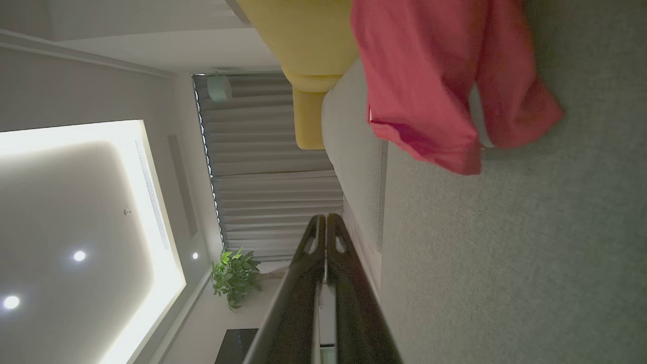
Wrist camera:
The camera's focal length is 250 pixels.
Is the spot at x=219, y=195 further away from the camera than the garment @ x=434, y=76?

yep

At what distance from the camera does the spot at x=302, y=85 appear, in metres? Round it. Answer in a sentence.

The estimated depth of the spot at x=302, y=85 from the camera is 1.87m.

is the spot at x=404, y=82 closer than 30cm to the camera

yep

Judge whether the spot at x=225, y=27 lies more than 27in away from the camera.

yep

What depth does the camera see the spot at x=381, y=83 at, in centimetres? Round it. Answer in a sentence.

The spot at x=381, y=83 has a depth from the camera of 20cm.

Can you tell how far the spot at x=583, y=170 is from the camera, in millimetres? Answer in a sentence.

The spot at x=583, y=170 is at a depth of 103mm.

